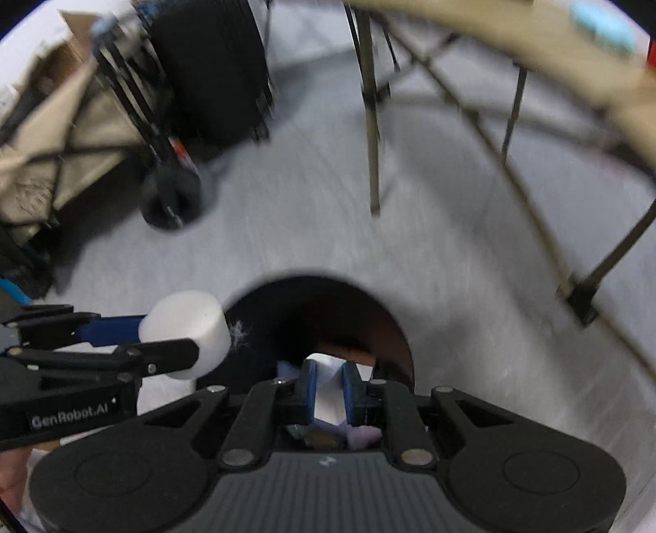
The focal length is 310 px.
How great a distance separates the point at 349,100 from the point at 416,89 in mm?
255

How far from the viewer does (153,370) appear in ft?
0.424

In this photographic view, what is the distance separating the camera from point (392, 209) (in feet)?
2.191

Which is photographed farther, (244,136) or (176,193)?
(244,136)

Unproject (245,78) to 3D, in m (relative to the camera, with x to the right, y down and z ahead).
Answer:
(-0.226, -0.587, 0.653)

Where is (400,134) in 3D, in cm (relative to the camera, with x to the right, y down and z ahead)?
(20.8, -46.8, 78.2)

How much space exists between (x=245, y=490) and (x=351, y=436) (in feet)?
1.278

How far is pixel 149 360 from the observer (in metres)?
0.127

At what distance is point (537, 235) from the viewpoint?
0.229 meters

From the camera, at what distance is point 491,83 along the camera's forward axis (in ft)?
2.869

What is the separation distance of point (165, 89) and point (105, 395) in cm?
83.7

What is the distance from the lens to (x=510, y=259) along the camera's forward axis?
56.8cm

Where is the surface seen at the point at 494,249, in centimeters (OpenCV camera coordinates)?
(35.6, -10.0, 58.5)

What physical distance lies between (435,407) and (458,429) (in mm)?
18

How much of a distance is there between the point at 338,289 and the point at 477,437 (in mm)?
269

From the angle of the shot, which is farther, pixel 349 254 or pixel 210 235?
pixel 210 235

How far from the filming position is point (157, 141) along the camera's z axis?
53.7 centimetres

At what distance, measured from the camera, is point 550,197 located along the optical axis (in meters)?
0.617

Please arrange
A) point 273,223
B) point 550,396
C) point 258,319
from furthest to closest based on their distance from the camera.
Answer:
point 273,223
point 550,396
point 258,319

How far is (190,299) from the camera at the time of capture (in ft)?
0.611

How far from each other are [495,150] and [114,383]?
0.324 metres

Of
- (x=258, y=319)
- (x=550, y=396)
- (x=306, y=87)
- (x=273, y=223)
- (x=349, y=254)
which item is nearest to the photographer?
(x=258, y=319)

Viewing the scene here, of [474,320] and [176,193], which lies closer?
[474,320]
